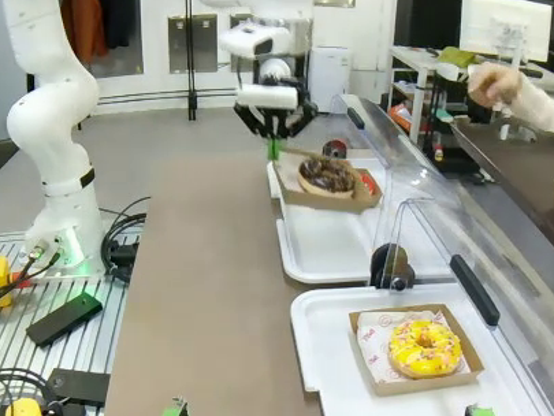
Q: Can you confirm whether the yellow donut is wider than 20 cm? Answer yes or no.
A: no
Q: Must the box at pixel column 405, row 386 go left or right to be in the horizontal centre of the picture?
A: left
